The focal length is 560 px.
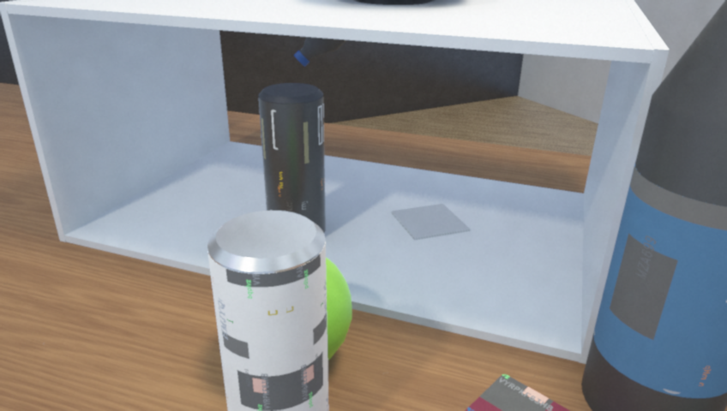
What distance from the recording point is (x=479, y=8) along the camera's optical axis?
43.5 centimetres

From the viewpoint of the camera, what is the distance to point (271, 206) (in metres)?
0.482

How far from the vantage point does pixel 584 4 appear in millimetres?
467

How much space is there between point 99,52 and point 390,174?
32.1 cm

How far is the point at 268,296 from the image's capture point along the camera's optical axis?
236 mm

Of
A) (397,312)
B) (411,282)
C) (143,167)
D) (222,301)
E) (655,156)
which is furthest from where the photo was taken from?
(143,167)

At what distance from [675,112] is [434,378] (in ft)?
0.688

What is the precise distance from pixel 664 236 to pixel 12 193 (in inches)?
24.43

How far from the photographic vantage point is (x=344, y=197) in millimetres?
585

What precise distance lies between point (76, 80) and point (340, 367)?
34.4cm

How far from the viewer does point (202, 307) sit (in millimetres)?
421

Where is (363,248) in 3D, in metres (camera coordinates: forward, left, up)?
(0.490, 0.000, -0.038)

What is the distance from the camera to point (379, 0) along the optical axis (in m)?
0.433

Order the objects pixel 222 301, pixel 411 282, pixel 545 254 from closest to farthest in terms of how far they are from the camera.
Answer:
pixel 222 301, pixel 411 282, pixel 545 254

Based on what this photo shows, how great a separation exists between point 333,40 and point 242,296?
34.06 inches

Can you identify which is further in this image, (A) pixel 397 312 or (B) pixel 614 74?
(B) pixel 614 74

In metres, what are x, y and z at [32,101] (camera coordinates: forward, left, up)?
(0.451, 0.269, 0.085)

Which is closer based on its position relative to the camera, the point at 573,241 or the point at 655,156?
the point at 655,156

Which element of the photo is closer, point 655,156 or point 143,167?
point 655,156

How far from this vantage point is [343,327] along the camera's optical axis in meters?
0.341

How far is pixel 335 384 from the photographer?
0.351 m

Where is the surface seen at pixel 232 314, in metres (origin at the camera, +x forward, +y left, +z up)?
(0.244, 0.057, -0.048)

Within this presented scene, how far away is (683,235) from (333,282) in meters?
0.189
